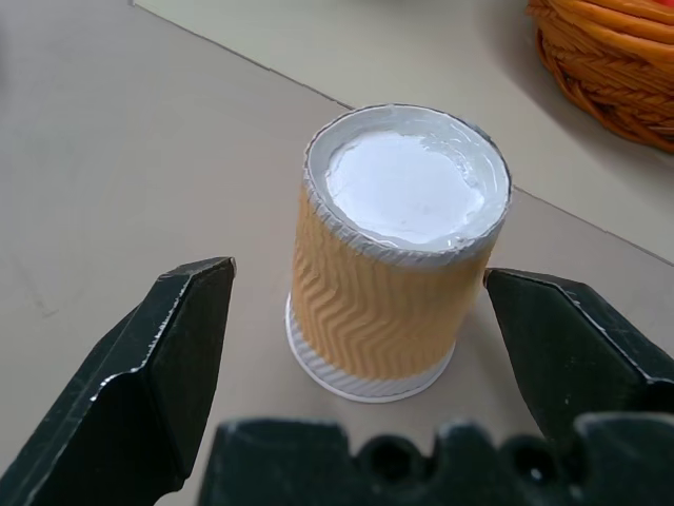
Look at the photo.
| distance camera to the point at (627, 365) | 61 mm |
| proximity winner the point at (313, 267) vs the point at (657, 88) | The point at (313, 267) |
| range to the point at (587, 102) | 242 mm |
| estimated 3D distance, the point at (657, 88) to the point at (627, 365) | 203 mm |
| the point at (397, 155) vs the point at (627, 70) nearer | The point at (397, 155) |
| distance the point at (397, 155) to the point at (313, 267) | 39 mm |
| the point at (167, 442) distance to camera | 64 mm |
| measured distance the point at (167, 442) to the point at (627, 70) | 249 mm |
